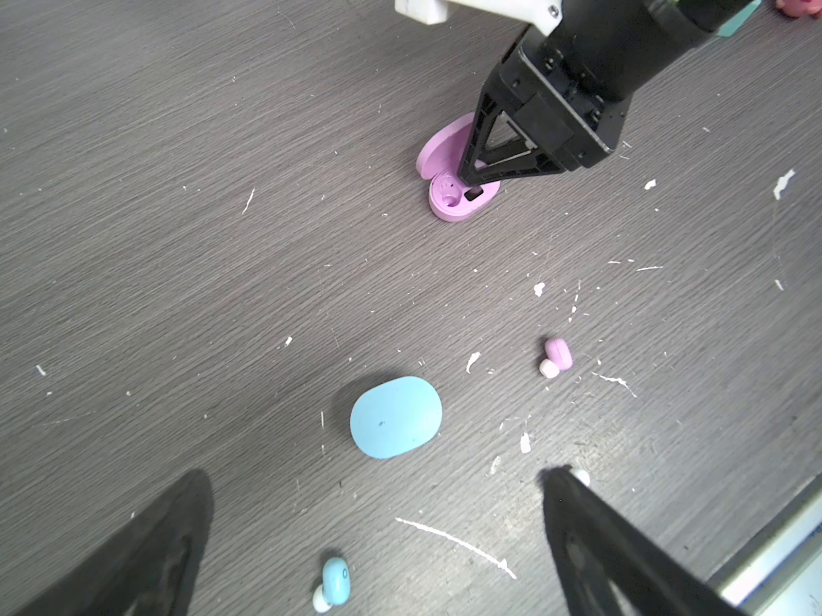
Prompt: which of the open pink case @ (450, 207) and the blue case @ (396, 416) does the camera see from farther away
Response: open pink case

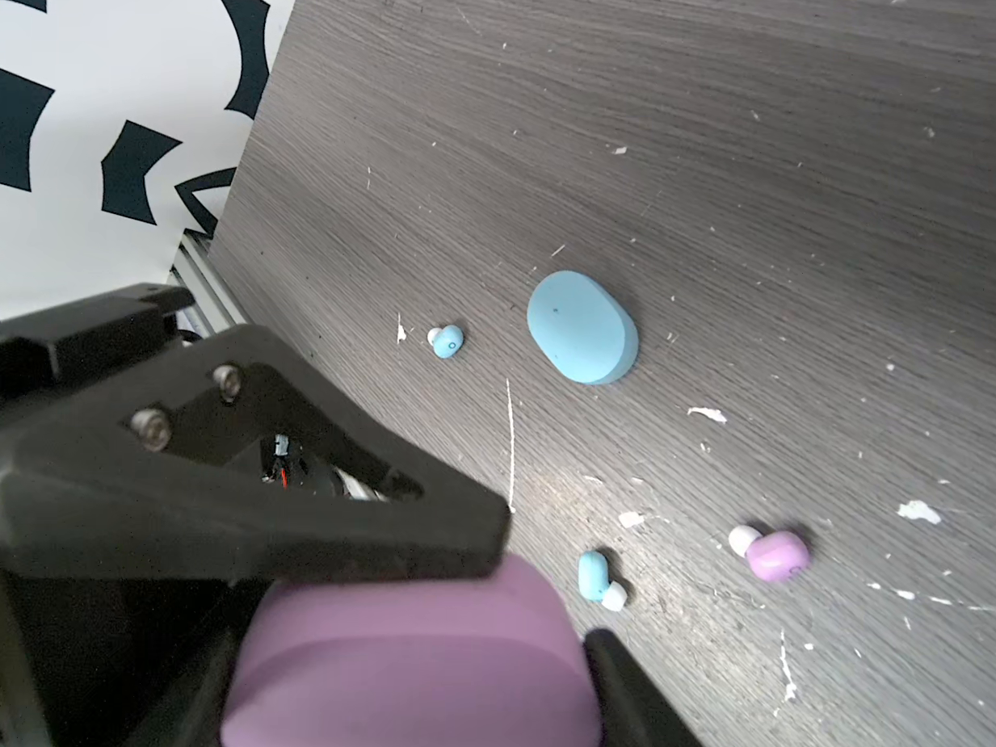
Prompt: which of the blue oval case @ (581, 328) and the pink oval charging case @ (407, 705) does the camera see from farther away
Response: blue oval case

